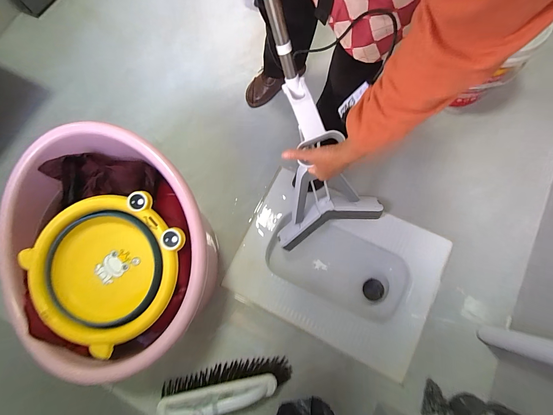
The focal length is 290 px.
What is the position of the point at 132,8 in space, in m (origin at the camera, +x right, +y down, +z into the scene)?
(-0.638, -0.878, 1.262)

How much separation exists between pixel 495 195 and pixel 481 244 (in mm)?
181

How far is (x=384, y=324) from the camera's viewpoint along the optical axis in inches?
34.49

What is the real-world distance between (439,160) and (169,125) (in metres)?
1.000

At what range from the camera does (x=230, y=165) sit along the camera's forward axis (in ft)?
3.367

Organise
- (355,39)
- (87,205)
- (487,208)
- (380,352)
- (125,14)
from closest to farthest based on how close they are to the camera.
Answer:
(355,39), (87,205), (380,352), (487,208), (125,14)

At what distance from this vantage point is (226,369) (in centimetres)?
83.8

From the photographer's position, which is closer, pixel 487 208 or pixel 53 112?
pixel 487 208

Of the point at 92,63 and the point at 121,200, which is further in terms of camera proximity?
the point at 92,63

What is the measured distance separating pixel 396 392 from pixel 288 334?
33.0 centimetres

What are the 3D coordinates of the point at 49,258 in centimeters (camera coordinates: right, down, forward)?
(-47.6, 10.8, 59.7)

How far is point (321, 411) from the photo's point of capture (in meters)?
0.646

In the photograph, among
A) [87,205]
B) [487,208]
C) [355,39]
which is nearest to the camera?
[355,39]

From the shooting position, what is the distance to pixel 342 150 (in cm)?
44.9

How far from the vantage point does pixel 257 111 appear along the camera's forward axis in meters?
1.057

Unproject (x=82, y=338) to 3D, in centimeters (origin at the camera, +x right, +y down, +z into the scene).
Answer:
(-38.8, 26.1, 56.9)

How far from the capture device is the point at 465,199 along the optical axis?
38.78 inches

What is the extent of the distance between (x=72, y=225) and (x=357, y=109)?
61.6 centimetres

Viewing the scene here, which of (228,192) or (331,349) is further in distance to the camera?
(228,192)

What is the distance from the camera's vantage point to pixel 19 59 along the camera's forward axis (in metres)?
1.169

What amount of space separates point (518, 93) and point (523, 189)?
1.173 feet

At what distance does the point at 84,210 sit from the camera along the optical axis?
621 mm

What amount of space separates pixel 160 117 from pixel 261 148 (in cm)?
42.2
